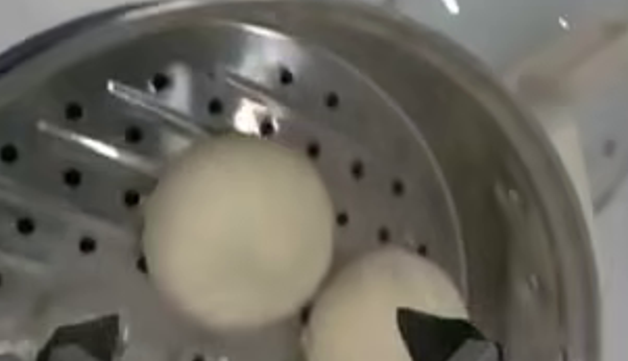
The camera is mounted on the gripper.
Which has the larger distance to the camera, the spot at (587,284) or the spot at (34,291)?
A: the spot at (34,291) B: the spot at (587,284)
B
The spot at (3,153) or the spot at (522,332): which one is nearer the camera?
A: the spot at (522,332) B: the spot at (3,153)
B
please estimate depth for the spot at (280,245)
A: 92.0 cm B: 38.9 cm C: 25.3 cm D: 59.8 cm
C
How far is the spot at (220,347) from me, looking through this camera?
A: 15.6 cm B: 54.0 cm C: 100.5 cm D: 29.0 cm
D
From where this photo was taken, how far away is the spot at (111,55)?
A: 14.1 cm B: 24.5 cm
B
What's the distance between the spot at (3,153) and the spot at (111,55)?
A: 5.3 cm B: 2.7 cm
A
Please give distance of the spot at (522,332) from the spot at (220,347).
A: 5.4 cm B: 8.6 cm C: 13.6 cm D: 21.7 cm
C
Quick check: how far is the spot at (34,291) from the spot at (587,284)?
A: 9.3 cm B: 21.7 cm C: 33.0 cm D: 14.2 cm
B
